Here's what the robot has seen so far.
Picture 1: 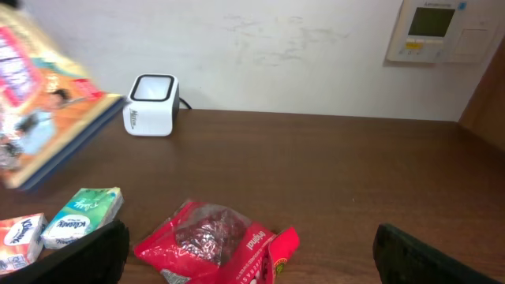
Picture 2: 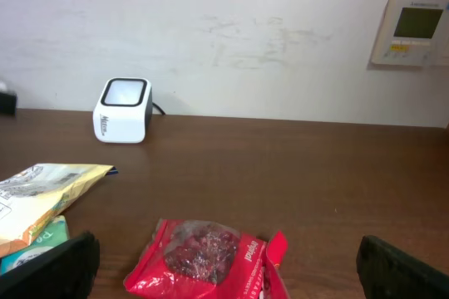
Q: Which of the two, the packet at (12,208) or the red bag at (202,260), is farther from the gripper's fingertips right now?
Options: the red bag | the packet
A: the packet
